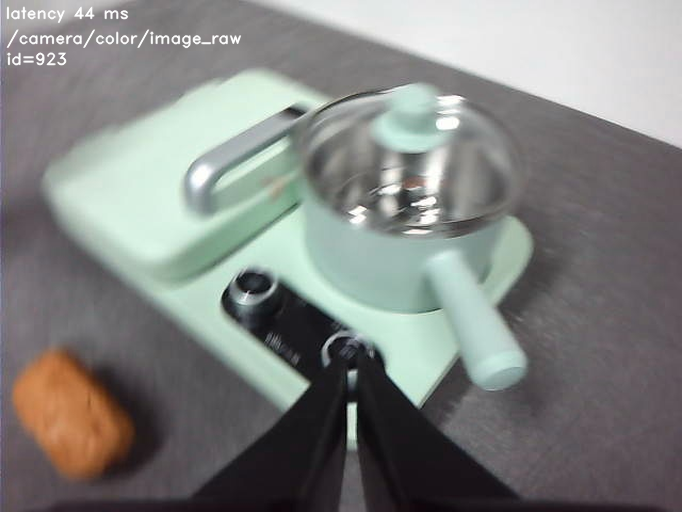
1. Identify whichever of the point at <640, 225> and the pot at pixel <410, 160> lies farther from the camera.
point at <640, 225>
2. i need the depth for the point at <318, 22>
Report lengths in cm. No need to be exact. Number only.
84
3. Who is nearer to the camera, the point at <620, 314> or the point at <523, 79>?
point at <620, 314>
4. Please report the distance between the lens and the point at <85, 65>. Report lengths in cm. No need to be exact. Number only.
69
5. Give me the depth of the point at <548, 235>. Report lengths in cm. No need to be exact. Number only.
50
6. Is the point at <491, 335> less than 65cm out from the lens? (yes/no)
yes
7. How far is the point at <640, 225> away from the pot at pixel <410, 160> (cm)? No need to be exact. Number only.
31
